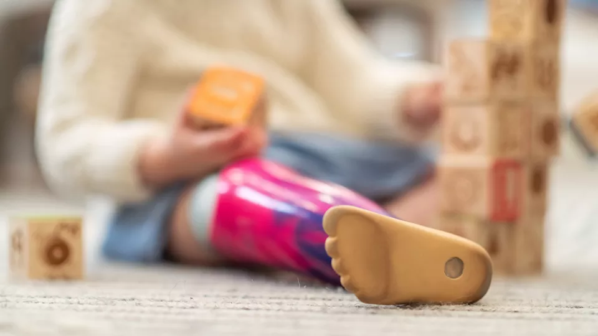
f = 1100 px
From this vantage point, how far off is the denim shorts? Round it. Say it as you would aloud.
forty-six inches
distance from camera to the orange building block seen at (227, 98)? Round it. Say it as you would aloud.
forty inches
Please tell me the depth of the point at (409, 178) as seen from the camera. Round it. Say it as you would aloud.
forty-eight inches
